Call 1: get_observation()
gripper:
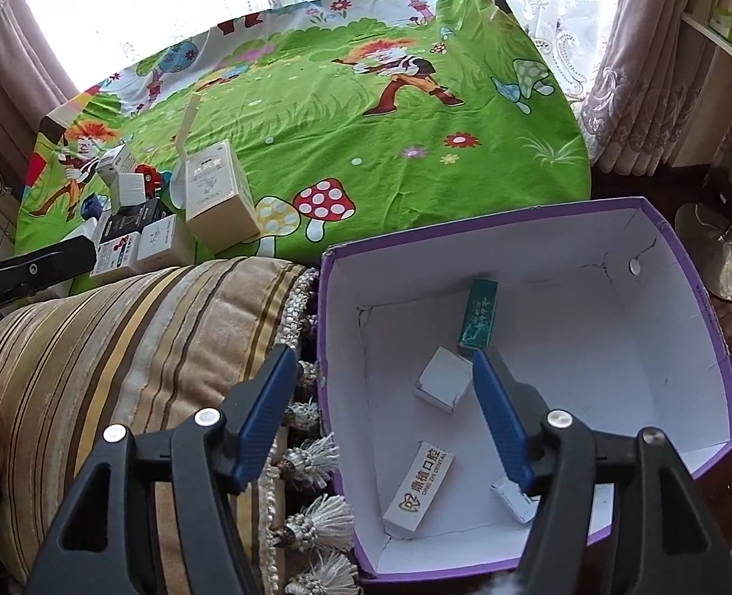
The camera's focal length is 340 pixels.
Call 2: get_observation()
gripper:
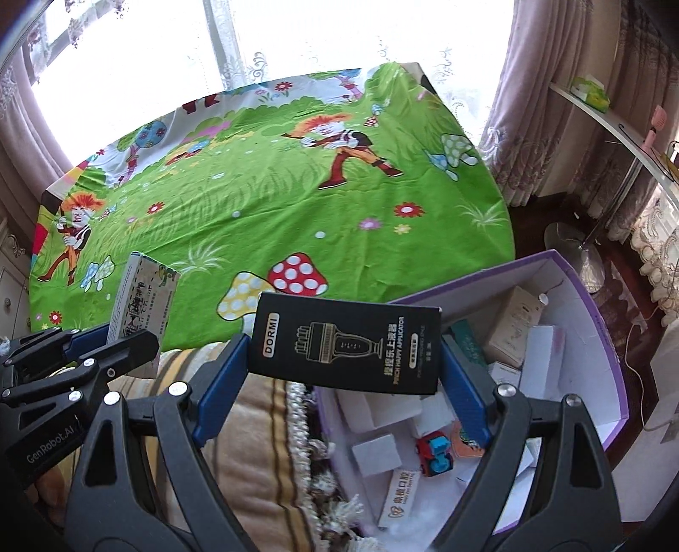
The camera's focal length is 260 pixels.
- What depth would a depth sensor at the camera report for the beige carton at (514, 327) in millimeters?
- I'd estimate 254 millimetres.
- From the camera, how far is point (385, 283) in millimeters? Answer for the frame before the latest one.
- About 313 millimetres from the camera.
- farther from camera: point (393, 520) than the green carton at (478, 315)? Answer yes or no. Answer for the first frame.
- no
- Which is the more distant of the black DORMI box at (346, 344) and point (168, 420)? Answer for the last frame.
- I think the black DORMI box at (346, 344).
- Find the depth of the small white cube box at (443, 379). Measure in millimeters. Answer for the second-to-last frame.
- The depth is 280 millimetres.
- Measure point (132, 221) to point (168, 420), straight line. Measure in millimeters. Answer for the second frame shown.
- Just about 447 millimetres.
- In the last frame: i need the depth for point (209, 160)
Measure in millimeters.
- That's 417 millimetres.
